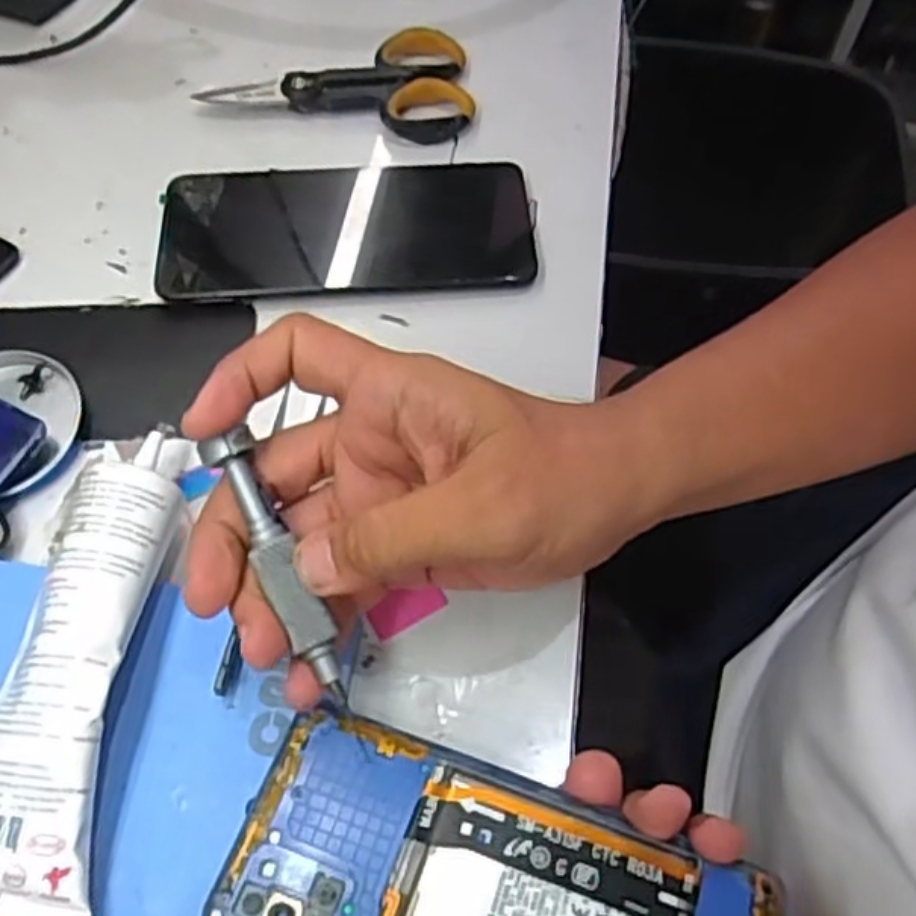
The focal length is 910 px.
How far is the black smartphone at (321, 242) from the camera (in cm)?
42.3
